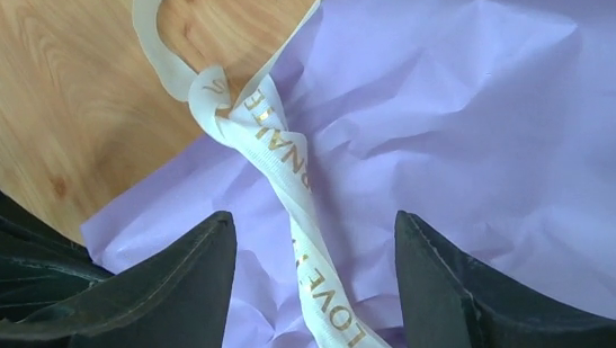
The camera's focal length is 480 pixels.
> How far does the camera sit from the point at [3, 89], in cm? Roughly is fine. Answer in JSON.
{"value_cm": 35}
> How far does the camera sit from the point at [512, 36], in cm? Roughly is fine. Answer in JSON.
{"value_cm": 17}
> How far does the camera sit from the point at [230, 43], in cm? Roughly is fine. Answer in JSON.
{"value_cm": 29}
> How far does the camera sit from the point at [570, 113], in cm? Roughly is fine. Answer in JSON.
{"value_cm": 18}
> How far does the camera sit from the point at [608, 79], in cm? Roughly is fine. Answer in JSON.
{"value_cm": 17}
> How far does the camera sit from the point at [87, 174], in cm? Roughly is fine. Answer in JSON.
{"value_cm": 32}
